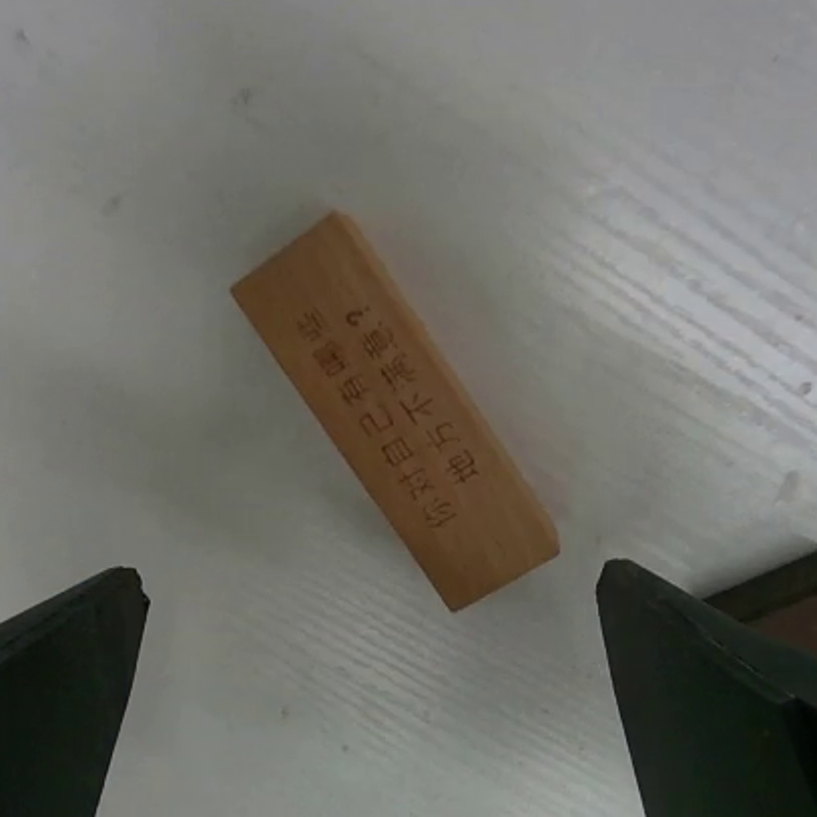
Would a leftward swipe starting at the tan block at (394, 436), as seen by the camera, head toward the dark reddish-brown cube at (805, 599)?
no
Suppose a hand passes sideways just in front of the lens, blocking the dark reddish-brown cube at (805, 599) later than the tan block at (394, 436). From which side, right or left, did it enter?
left
